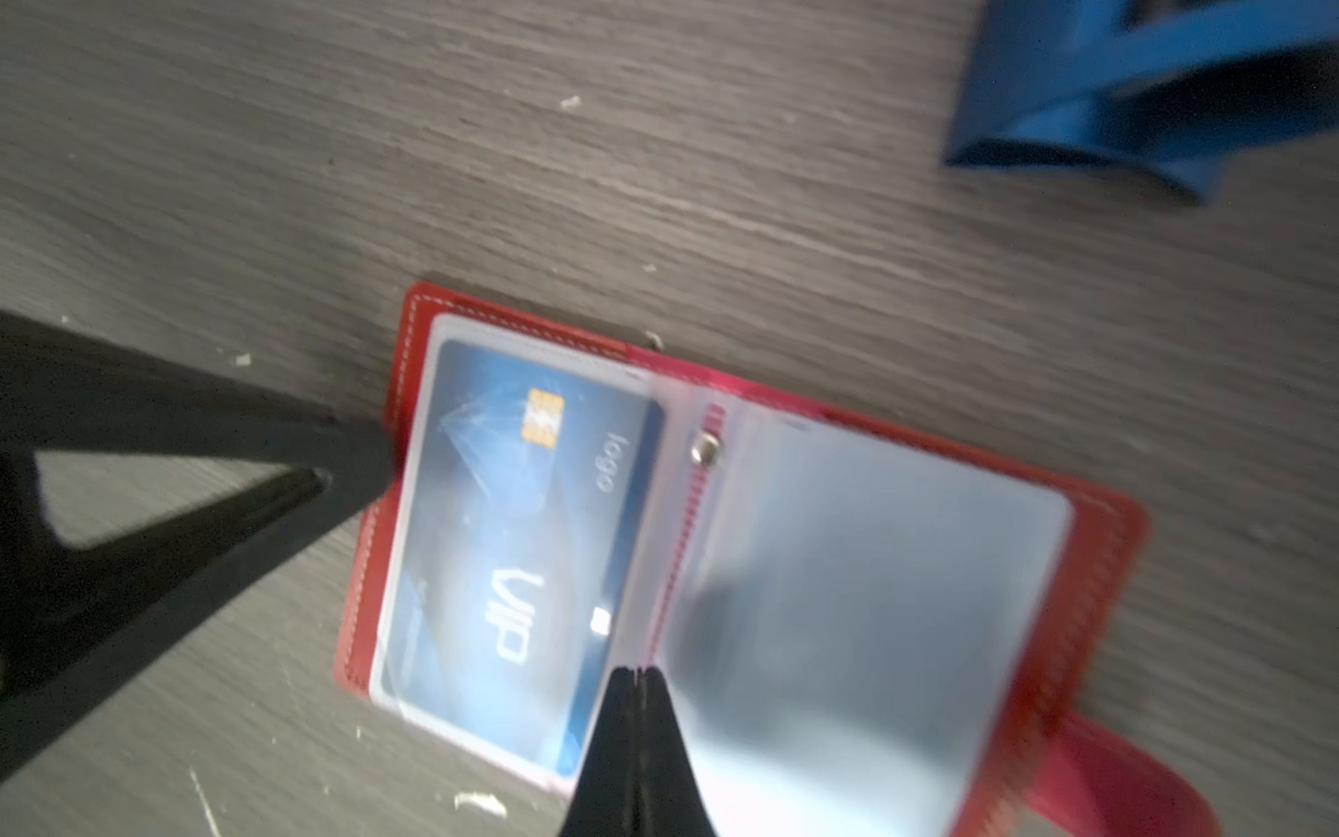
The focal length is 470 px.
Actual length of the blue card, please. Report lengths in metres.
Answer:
approx. 0.090 meters
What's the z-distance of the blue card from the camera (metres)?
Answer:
approx. 0.107 meters
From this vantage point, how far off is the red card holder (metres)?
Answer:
approx. 0.093 meters
